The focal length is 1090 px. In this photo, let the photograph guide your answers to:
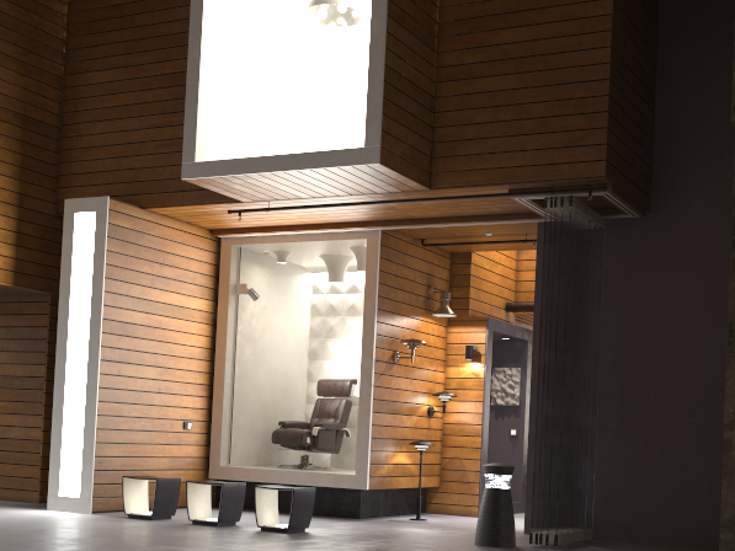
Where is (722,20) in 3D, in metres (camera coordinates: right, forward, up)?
(3.23, 10.11, 2.32)

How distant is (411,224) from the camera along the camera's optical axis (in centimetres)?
1103

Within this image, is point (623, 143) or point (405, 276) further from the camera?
point (405, 276)

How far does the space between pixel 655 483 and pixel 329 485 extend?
341 centimetres

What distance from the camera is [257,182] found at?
9.87 meters

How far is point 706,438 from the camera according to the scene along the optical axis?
31.3 feet

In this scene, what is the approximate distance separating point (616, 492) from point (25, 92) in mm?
7175

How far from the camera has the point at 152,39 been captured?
456 inches

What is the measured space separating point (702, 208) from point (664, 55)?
4.95ft

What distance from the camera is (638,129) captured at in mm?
9797

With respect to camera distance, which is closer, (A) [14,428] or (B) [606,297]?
(B) [606,297]

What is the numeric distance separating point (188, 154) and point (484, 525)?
4157mm

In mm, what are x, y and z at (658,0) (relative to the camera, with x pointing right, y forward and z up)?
(2714, 10400, 2550)

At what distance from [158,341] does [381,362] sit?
7.63 ft

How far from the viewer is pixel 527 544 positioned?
9190mm

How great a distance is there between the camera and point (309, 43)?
38.0 feet

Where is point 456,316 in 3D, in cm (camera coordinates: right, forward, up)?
(100, 1228, -46)

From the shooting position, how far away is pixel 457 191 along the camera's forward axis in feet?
31.9

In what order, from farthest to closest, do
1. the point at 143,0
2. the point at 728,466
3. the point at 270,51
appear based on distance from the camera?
the point at 143,0
the point at 270,51
the point at 728,466

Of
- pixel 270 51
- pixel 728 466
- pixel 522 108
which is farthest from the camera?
pixel 270 51

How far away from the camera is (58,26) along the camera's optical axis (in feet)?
39.8

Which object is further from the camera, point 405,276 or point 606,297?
point 405,276

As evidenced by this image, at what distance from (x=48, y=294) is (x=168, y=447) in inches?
81.0
